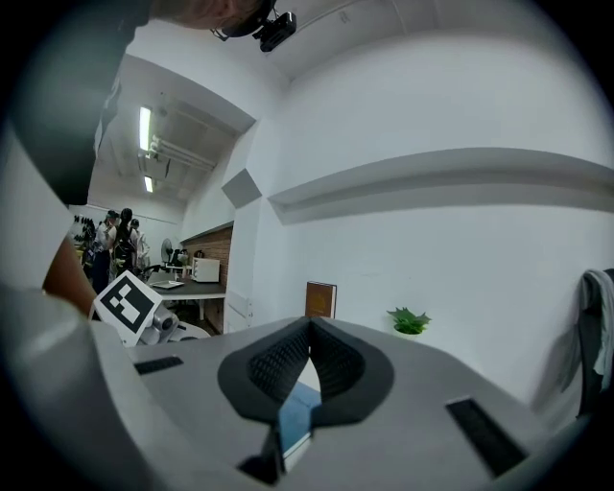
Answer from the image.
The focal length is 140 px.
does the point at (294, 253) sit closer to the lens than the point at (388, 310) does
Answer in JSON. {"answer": false}
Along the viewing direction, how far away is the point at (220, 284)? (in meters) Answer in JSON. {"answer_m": 1.54}
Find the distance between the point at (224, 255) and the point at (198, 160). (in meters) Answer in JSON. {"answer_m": 2.29}
